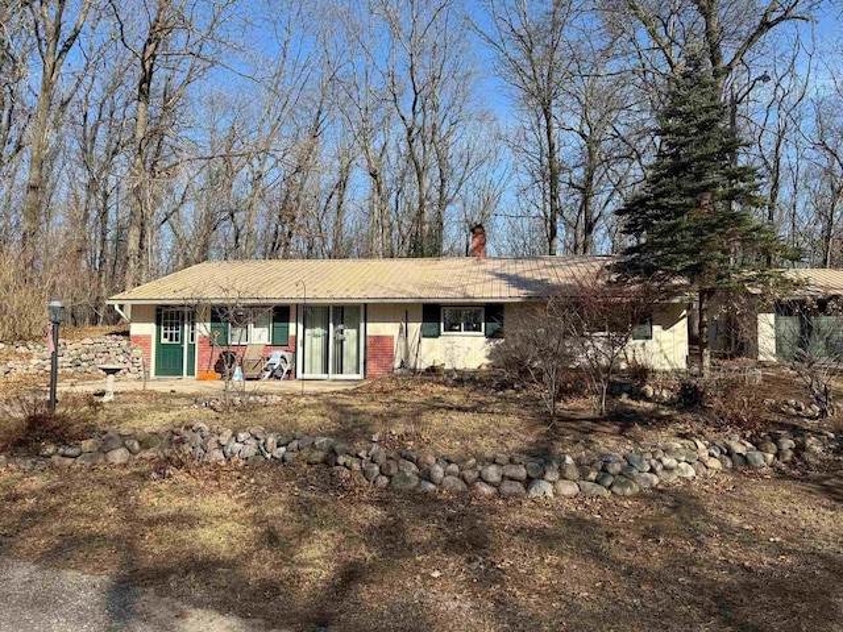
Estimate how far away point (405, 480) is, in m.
6.078
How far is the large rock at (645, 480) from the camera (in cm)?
622.3
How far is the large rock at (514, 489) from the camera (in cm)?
596.5
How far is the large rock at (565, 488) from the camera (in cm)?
598.2
